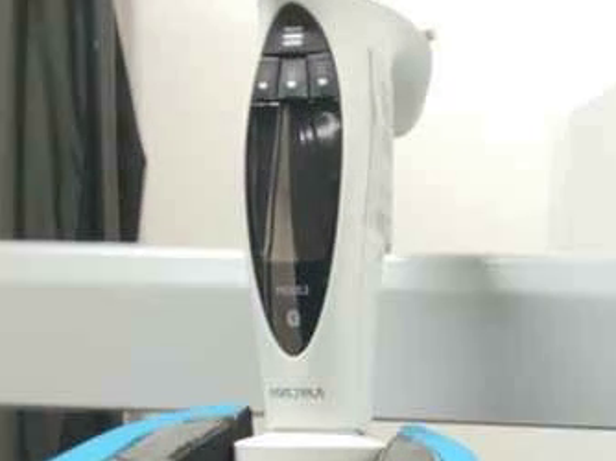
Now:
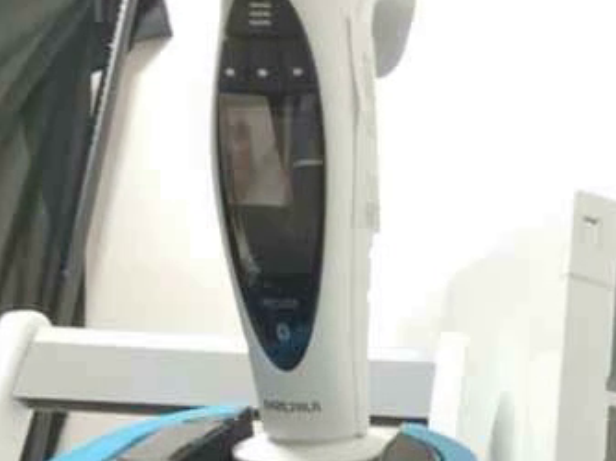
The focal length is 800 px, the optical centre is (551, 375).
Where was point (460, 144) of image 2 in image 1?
out of view
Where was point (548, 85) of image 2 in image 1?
out of view
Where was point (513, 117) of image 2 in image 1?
out of view
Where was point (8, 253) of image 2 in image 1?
[21, 22]
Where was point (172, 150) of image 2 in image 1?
out of view
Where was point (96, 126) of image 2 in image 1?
out of view
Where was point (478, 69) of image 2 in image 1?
out of view
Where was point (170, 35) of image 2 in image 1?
out of view
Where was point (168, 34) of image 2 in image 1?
out of view
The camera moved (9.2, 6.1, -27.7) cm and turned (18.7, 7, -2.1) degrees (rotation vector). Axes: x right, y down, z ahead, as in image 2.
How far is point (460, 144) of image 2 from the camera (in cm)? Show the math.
Same point in image 1: out of view, so can't triangulate
Depth: about 115.7 cm
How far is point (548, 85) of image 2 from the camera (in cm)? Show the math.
Same point in image 1: out of view, so can't triangulate
Depth: about 101.6 cm
